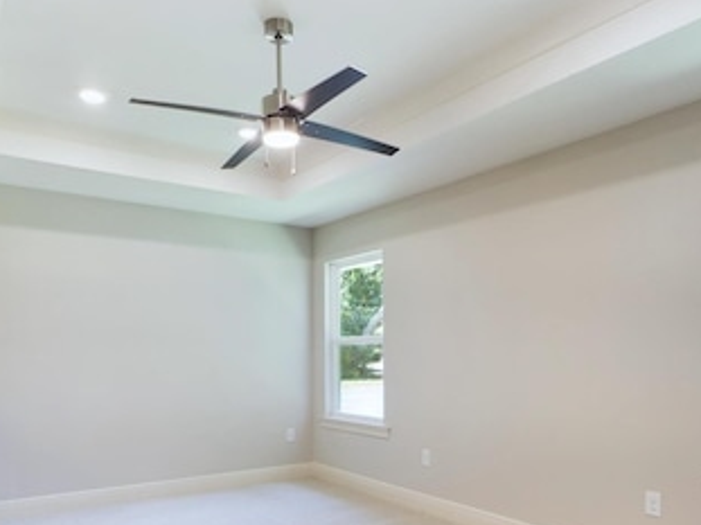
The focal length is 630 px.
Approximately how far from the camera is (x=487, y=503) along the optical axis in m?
4.06

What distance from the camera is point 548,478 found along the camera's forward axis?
3702 millimetres

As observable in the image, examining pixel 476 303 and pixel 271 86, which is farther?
pixel 476 303

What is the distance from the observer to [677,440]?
10.2 ft

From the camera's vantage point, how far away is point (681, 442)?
122 inches

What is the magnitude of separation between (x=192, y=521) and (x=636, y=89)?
378 centimetres

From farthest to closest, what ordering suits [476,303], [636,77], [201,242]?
[201,242] → [476,303] → [636,77]

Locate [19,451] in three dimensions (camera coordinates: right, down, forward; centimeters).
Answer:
(-243, 141, 446)

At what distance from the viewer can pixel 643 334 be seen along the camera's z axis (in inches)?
131

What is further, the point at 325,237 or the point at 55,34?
the point at 325,237

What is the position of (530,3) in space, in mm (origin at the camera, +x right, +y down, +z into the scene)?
(771, -1084, 2850)

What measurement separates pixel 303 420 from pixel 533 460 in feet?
8.59

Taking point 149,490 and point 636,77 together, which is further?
point 149,490

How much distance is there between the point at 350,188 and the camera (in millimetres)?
4783

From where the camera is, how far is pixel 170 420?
5.12 m

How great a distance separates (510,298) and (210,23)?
2407mm

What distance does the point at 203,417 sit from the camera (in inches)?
208

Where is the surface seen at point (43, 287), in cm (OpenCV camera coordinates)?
(-230, 21, 472)

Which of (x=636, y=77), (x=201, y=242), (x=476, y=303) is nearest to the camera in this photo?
(x=636, y=77)

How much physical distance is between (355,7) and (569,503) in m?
2.90

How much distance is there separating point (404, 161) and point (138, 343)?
8.62 ft

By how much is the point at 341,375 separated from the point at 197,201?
2.03 metres

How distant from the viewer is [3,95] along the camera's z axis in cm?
375
